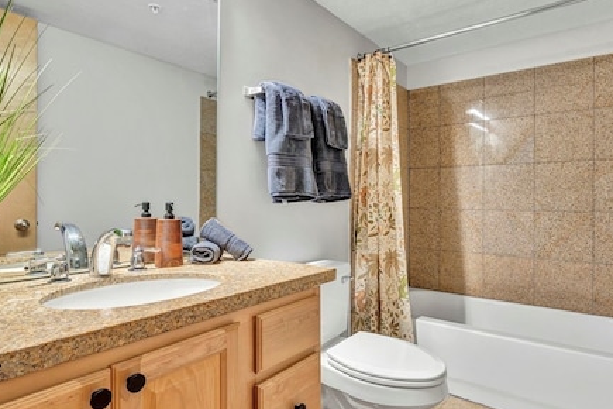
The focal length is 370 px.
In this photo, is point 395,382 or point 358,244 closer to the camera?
point 395,382

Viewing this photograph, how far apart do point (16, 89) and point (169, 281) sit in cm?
65

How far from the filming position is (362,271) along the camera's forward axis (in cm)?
238

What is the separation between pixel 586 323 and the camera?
225 centimetres

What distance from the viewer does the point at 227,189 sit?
5.37 feet

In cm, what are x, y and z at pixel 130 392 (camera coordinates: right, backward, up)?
(-31, -66, -33)

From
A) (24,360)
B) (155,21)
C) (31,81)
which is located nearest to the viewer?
(24,360)

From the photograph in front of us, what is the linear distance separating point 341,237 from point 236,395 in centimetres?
161

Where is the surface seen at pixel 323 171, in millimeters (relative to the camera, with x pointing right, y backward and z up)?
(90, -1902, 172)

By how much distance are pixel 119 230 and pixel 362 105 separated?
177 cm

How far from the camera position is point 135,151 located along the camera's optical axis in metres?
1.26

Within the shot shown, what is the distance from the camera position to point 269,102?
165cm

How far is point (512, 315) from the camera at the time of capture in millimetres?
2500

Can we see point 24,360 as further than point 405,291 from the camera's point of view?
No

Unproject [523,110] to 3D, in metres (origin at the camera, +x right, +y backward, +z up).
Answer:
(1.53, -2.54, 0.66)

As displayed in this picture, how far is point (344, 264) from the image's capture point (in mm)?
2073

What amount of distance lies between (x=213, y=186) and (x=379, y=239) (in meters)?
1.24

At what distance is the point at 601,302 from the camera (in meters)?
2.24

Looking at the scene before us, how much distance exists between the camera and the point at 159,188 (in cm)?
133

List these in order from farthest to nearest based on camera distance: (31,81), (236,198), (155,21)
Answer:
(236,198) → (155,21) → (31,81)

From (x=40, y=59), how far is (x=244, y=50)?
2.79ft

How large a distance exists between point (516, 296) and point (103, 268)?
258cm

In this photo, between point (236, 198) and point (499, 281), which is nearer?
point (236, 198)
